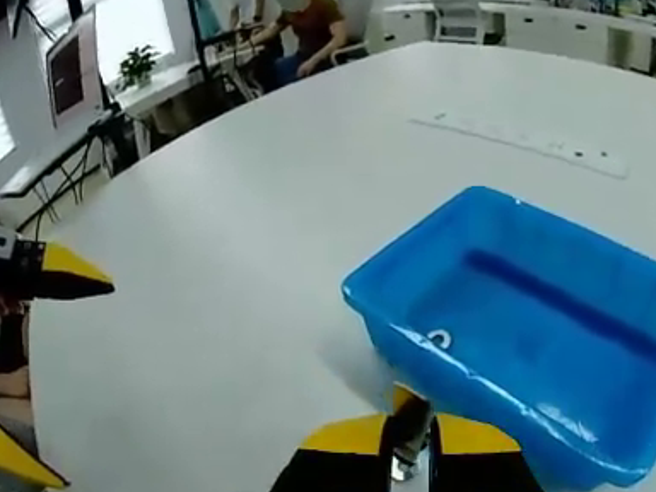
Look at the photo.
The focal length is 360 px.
closest to lens, point <347, 407> or point <113, 183>: point <347, 407>
distance from camera to point <359, 306>: 0.177 m
farther of point <210, 163> and point <653, 388>: point <210, 163>
distance camera to point <540, 400>: 0.155 m
point <639, 489> depth: 0.095 m
